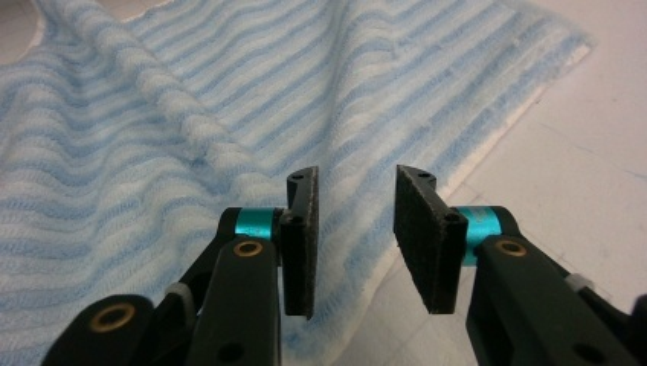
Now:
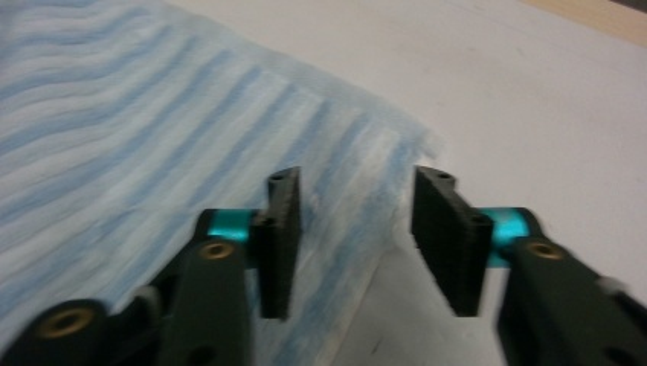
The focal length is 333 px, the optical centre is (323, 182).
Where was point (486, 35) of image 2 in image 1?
out of view
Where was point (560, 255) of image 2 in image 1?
on the gripper
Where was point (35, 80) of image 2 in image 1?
out of view
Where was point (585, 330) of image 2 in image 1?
on the gripper
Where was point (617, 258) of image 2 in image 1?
out of view
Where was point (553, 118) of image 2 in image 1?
out of view
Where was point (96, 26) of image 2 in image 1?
out of view
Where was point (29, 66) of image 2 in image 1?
out of view
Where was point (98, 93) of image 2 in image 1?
out of view
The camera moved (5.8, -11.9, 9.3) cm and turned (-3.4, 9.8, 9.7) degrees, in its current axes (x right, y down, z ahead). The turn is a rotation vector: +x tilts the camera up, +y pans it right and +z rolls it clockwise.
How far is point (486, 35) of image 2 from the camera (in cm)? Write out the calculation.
Match in image 1: out of view, so can't triangulate
Estimated depth ≈ 16.5 cm
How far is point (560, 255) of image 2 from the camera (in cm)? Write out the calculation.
Match in image 1: it moves with the camera, so can't triangulate
Estimated depth ≈ 6.3 cm
